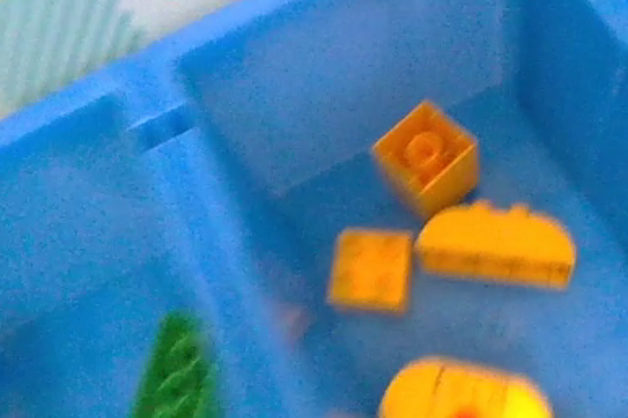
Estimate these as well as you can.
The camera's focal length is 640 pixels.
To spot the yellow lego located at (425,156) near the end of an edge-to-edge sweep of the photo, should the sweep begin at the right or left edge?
Left
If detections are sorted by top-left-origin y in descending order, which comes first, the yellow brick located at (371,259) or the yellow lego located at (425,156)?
The yellow brick
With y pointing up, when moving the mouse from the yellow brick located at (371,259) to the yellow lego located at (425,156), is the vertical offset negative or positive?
Positive
